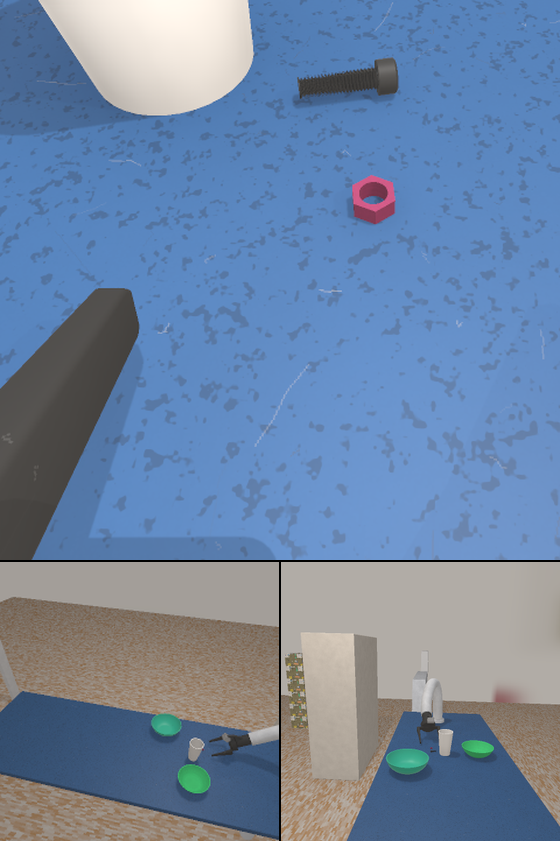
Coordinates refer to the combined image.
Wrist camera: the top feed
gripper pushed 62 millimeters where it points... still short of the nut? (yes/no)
No
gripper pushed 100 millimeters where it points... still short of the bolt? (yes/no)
No
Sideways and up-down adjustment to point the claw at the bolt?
5 millimeters to the left and 25 millimeters up
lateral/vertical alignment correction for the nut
1 millimeter to the left and 5 millimeters up
